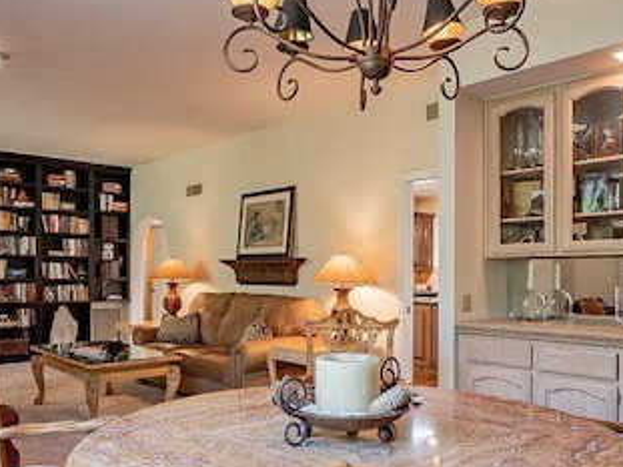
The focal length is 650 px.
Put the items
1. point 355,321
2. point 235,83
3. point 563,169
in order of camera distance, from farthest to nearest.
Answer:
point 235,83 → point 563,169 → point 355,321

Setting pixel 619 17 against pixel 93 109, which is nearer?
pixel 619 17

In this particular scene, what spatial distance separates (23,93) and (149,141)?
181 centimetres

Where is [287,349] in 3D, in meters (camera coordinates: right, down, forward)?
(-0.18, 0.88, 4.81)

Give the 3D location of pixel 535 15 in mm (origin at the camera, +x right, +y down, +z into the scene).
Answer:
(1139, -1100, 3347)

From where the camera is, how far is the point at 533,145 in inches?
144

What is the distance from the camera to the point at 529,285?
390 centimetres

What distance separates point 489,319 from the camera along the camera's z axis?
145 inches

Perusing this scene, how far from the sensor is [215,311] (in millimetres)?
6130

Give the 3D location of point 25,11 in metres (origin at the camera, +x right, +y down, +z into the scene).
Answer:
(-1.55, -1.20, 3.59)

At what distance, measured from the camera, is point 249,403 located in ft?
6.27

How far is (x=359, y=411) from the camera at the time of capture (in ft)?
4.92

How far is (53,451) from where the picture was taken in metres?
3.67

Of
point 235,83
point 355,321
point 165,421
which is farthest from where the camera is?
point 235,83

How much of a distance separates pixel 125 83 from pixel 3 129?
91.9 inches

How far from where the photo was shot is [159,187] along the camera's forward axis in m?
8.01

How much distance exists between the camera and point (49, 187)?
26.1 ft

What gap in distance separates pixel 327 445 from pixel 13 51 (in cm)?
376

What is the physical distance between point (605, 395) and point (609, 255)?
29.0 inches

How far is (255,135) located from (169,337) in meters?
2.16

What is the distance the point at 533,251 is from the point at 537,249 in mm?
28

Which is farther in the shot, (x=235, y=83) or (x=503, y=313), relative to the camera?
(x=235, y=83)

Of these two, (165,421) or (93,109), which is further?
(93,109)
